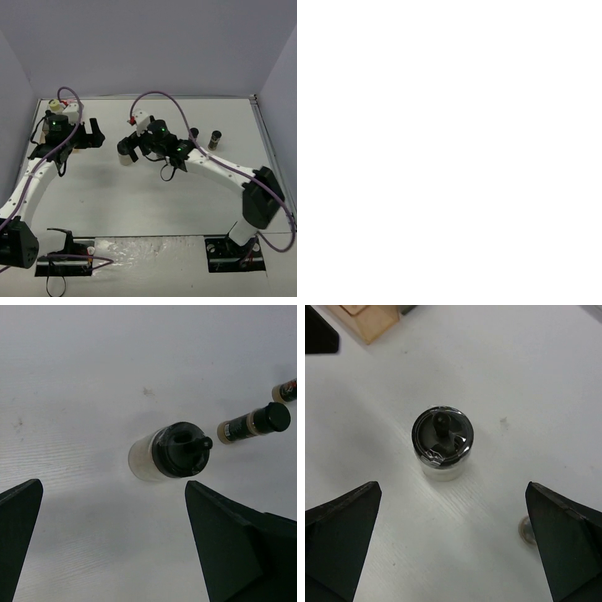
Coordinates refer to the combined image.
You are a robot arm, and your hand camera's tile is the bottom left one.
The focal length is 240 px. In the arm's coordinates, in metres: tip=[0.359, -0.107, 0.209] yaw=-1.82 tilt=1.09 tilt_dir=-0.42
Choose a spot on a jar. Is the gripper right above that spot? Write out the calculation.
Jar: pixel (171, 454)
Spot straight below the gripper: (77, 493)
Gap right in the picture ≈ 0.085 m
Gap up in the picture ≈ 0.040 m
Picture right, in the arm's axes = (cos(yaw), sin(yaw)) = (cos(-1.82), sin(-1.82)) = (-0.247, -0.969)
Picture up, in the arm's axes = (-sin(yaw), cos(yaw)) = (0.969, -0.247)
Move = gap right × picture right + gap up × picture up = 0.085 × (-0.247, -0.969) + 0.040 × (0.969, -0.247) = (0.018, -0.092) m
Goal = tip + move = (0.359, -0.107) + (0.018, -0.092) = (0.377, -0.199) m
Length of the move = √(0.018² + (-0.092)²) = 0.094 m
Lined up (within 0.02 m)? 0.094 ≥ 0.02, so no
